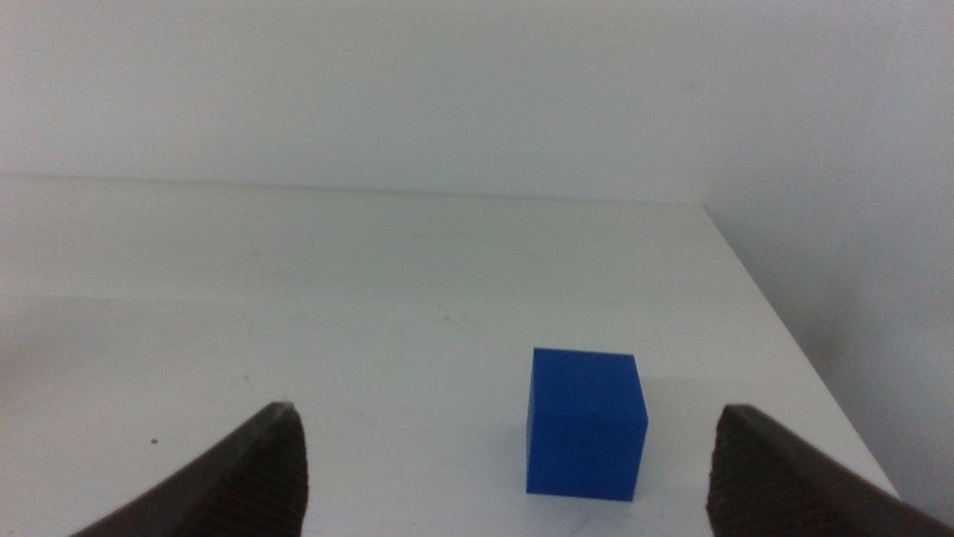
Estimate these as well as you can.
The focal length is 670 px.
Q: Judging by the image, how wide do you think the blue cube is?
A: 50mm
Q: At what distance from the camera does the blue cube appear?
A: 288mm
